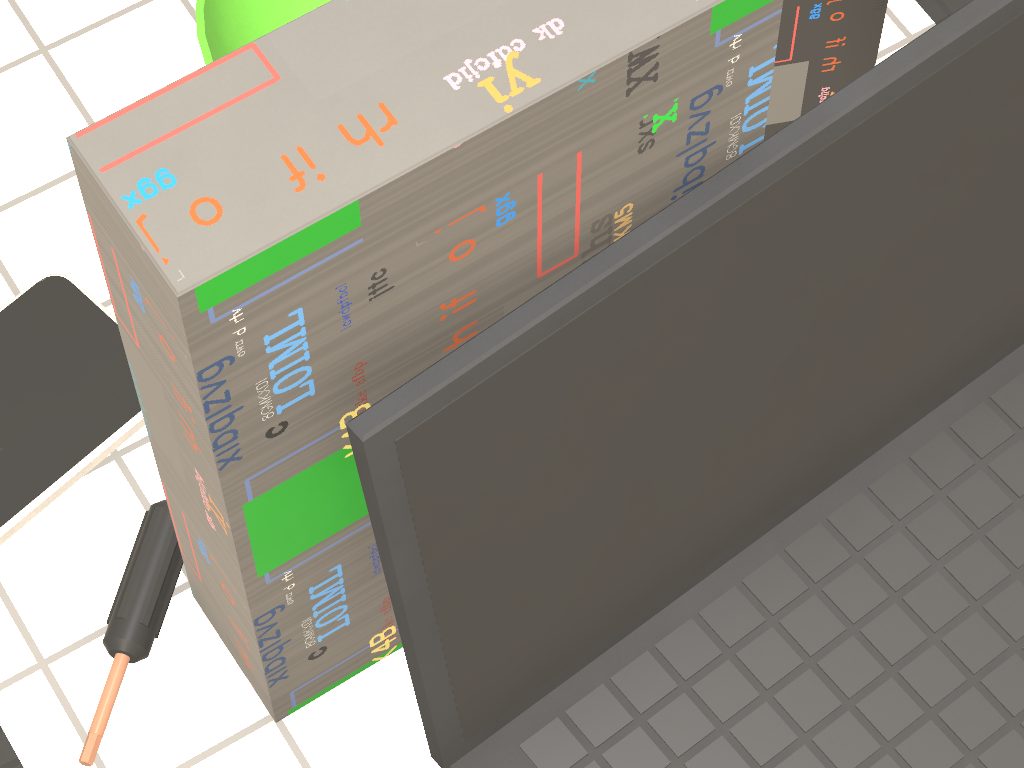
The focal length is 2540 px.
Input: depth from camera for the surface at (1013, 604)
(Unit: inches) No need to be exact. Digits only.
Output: 33
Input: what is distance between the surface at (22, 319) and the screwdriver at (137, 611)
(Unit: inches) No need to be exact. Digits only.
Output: 5
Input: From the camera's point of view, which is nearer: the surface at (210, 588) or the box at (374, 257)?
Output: box at (374, 257)
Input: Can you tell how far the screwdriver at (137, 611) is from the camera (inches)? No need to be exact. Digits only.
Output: 33
